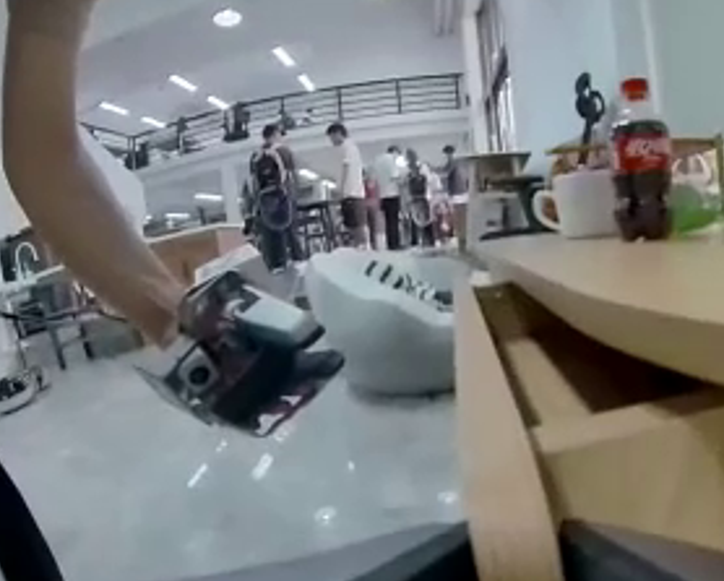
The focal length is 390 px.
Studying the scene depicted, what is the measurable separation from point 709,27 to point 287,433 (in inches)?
84.43

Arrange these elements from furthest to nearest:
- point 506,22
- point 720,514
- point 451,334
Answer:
point 506,22 > point 451,334 > point 720,514

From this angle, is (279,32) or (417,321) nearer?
(417,321)

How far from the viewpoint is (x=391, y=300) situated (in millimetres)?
1159

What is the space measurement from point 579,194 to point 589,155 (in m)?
1.285

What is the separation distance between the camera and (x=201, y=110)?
765.6cm

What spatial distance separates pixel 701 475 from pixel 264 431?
33.3 cm

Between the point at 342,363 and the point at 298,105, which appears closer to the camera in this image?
the point at 342,363

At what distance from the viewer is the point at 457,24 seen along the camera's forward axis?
6607 millimetres

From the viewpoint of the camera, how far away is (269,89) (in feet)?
24.543

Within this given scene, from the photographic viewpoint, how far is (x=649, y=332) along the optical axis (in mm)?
95

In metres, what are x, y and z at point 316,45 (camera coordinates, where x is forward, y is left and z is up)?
(6.980, 1.070, 4.369)

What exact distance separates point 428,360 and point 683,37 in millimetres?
1764

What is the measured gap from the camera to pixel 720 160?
0.733 meters

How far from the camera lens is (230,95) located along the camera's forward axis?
7.516 metres

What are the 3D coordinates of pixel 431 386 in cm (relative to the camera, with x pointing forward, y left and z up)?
(116.7, -19.8, -29.2)

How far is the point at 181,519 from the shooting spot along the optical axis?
84.4cm

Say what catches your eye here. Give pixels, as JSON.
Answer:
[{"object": "board", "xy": [514, 522]}]
